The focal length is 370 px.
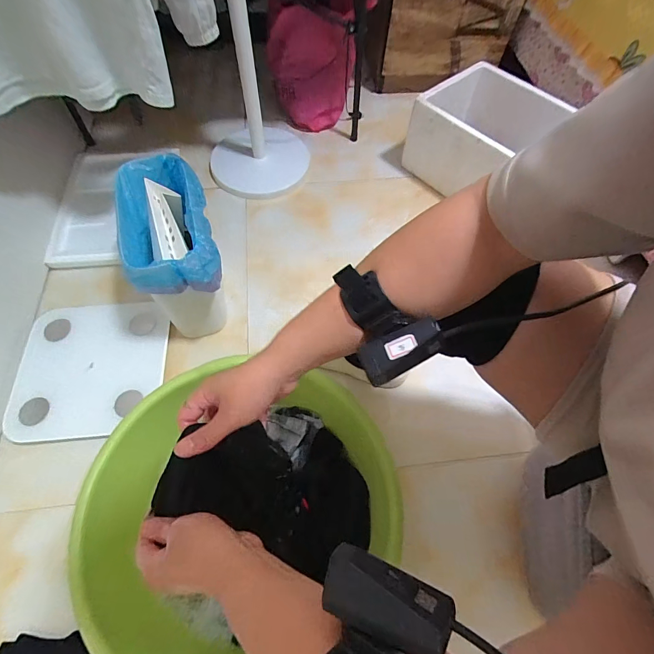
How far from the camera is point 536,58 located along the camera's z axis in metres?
1.088

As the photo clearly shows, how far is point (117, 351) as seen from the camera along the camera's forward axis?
787mm

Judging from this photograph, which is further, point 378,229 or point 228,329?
point 378,229

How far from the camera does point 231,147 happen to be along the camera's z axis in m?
1.091

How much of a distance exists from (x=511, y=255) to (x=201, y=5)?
71.9cm

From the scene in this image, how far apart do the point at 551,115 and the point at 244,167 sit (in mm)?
872

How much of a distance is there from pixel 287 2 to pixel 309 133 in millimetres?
337

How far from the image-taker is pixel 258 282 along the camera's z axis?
0.854m

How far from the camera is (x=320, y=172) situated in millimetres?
1070

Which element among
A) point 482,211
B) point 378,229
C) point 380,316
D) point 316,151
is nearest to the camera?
point 482,211

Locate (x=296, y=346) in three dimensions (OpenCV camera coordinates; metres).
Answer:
(-0.027, 0.018, 0.331)

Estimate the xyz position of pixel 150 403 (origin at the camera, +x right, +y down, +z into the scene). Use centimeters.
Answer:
(-28.3, 12.3, 59.4)

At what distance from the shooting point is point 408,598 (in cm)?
20.2

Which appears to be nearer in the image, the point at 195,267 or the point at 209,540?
the point at 209,540

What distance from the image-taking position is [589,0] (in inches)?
35.14

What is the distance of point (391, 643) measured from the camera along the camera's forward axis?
0.641ft

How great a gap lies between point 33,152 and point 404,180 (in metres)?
0.992

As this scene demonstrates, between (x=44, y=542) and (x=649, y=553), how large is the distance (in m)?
0.846

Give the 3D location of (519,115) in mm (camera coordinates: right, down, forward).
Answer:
(538, -591, 1036)

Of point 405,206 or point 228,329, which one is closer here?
point 228,329

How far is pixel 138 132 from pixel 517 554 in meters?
1.377

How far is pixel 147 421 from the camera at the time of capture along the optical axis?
0.594m

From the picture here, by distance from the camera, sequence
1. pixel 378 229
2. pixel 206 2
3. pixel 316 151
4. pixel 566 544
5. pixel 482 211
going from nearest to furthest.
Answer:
pixel 482 211 → pixel 566 544 → pixel 206 2 → pixel 378 229 → pixel 316 151
